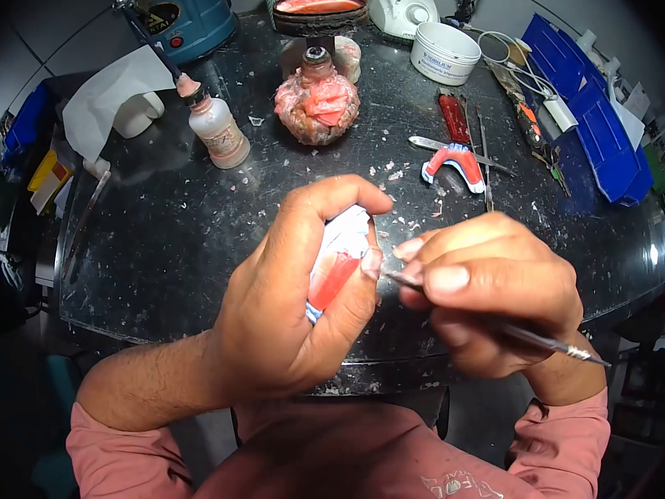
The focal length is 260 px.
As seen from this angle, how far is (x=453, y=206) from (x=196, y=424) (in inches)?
47.74

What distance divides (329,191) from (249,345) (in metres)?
0.073

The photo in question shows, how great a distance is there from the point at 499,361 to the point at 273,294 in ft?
0.339

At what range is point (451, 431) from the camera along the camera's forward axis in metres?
0.869

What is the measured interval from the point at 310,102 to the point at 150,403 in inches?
10.73

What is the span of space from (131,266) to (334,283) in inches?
9.88

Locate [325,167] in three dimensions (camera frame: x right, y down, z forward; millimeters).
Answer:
(-6, -82, 246)

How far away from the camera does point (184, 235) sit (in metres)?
0.229

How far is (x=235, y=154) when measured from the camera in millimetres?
233

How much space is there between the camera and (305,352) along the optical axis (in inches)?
4.32

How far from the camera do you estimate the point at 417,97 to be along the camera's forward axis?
0.270m

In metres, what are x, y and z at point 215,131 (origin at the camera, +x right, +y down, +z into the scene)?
(-0.100, -0.103, 0.189)

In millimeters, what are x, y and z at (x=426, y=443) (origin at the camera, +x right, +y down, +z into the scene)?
(113, 225, 220)

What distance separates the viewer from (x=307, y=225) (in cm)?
9.6

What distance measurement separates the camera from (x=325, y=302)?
0.360ft

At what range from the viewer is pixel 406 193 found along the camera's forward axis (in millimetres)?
243

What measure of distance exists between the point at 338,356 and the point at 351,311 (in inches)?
0.97

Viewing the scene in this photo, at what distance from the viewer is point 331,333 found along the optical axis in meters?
0.107
